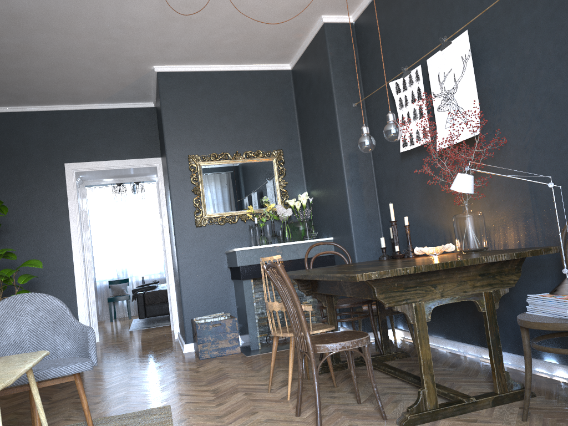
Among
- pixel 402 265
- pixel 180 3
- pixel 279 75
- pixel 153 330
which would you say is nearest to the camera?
pixel 402 265

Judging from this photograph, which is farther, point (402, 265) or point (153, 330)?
point (153, 330)

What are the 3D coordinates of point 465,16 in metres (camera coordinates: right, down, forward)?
(1.15, -1.30, 3.13)

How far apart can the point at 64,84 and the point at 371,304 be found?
4094 mm

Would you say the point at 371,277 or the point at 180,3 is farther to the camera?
the point at 180,3

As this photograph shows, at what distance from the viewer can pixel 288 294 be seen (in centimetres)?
239

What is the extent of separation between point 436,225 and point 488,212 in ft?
1.96

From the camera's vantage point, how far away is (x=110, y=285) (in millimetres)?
10055

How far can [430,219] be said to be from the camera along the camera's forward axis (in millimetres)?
3733

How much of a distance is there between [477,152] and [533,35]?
697 mm

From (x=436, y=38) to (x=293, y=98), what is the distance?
237cm

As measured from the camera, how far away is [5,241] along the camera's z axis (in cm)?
571

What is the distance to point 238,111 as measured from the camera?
17.8 feet

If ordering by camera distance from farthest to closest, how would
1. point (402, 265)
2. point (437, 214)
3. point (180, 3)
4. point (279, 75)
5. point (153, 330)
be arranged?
point (153, 330) > point (279, 75) > point (180, 3) > point (437, 214) > point (402, 265)

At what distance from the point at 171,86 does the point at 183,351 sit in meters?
2.78

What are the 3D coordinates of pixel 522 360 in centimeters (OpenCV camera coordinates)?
(141, 83, 290)

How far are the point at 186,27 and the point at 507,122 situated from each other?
294 cm

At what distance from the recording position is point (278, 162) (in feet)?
17.8

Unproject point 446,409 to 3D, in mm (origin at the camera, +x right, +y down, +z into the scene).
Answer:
(755, 878, 2288)

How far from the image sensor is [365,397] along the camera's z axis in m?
2.76

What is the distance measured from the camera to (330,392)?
2.94 metres

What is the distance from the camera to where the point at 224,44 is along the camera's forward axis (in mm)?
4892

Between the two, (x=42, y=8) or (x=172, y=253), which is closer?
(x=42, y=8)
